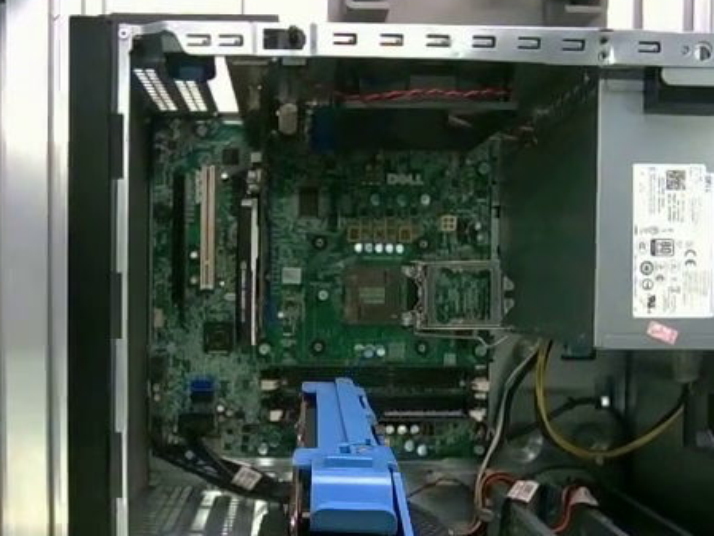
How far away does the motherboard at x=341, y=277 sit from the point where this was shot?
45.4 cm
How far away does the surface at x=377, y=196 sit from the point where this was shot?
45.2 cm
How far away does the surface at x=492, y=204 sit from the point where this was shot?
47.2 cm
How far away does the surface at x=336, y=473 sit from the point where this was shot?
13.6 cm
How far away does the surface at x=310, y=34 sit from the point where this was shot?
30.1 cm
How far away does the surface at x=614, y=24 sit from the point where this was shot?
50.4 cm
